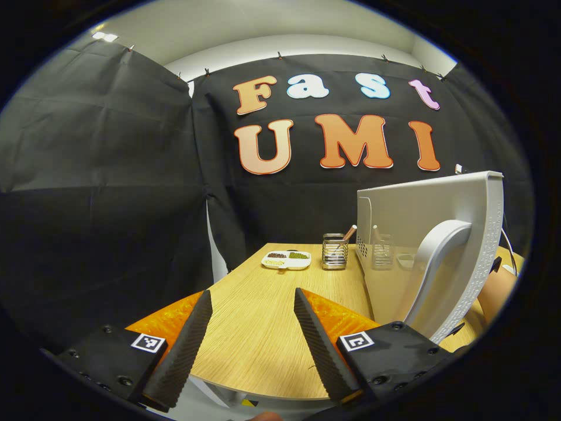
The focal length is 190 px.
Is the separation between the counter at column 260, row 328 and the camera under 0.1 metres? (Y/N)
N
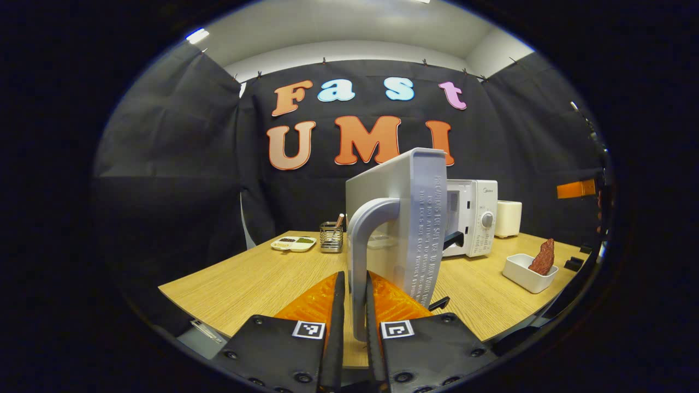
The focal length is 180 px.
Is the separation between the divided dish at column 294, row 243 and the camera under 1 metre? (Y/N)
Y
